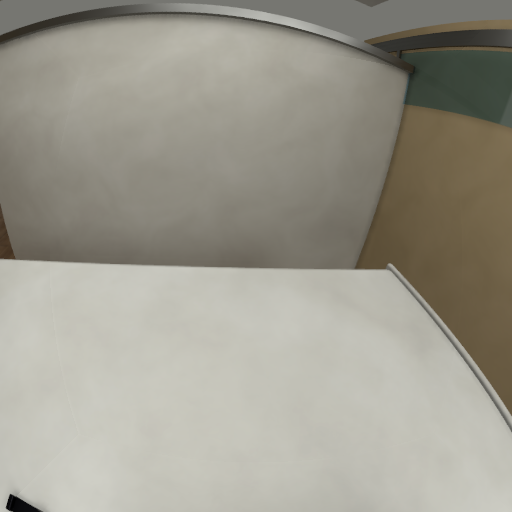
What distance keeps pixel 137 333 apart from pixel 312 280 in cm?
43.3

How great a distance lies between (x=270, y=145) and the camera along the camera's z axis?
1.321 metres

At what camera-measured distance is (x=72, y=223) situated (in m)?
1.324

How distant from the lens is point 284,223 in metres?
1.594

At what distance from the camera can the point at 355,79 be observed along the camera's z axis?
3.826ft

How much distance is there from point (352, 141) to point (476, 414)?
1446 millimetres

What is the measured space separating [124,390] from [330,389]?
1.084ft

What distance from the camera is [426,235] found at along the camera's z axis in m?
1.206

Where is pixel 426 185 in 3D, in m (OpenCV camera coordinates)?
(0.929, -0.384, 1.188)

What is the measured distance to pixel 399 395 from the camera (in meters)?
0.379

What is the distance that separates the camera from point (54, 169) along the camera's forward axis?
1.129m

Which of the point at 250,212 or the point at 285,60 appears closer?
the point at 285,60

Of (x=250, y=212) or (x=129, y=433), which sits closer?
(x=129, y=433)

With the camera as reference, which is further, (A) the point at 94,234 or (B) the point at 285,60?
(A) the point at 94,234

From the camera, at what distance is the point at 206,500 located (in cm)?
21.7

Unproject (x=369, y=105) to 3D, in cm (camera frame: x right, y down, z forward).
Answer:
(66.1, -87.7, 125.9)

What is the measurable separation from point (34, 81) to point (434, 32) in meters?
2.254

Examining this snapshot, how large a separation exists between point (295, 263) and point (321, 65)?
125.5 centimetres

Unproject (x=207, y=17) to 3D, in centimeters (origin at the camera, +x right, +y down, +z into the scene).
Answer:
(-23.6, -115.9, 88.9)

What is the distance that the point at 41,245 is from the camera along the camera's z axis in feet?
4.400

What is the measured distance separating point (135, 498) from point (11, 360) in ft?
1.059

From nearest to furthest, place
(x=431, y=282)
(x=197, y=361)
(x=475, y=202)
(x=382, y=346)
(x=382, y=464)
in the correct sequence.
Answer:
1. (x=382, y=464)
2. (x=197, y=361)
3. (x=382, y=346)
4. (x=475, y=202)
5. (x=431, y=282)

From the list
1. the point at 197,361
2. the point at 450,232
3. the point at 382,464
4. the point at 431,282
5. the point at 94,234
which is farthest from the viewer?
the point at 94,234
